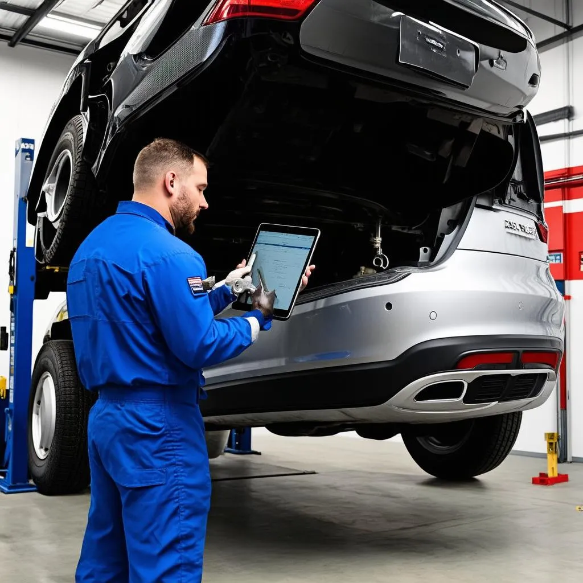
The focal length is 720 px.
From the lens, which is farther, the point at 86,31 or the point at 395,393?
the point at 86,31

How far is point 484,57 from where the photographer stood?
2.41 m

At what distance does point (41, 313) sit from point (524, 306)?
7.67 metres

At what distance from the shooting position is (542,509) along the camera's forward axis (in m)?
4.18

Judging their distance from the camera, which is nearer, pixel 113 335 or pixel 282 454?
pixel 113 335

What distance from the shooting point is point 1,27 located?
891cm

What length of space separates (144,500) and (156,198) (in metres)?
0.80

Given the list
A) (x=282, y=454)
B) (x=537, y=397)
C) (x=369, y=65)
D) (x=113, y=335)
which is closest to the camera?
(x=113, y=335)

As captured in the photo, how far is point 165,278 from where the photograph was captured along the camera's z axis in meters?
1.75

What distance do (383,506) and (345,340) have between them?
206 centimetres

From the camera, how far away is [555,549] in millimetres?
3207

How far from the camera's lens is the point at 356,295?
2439 mm

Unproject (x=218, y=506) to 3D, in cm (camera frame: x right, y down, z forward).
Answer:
(-42, 124, 413)

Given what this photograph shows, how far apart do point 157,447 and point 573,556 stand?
7.22 ft

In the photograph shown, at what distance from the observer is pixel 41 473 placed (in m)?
4.26

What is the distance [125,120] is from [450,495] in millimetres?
3121

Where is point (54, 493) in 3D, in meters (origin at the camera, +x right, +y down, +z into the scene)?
(-1.41, 1.21, 4.29)

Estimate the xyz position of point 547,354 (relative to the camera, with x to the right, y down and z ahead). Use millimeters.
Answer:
(952, 234, 2672)

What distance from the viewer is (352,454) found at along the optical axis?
6852 mm

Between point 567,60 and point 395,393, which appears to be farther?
point 567,60

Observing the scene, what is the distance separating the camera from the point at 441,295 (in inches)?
94.0

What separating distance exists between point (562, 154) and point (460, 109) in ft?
16.6

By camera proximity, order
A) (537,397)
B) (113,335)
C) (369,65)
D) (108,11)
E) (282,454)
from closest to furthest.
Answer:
(113,335) < (369,65) < (537,397) < (282,454) < (108,11)
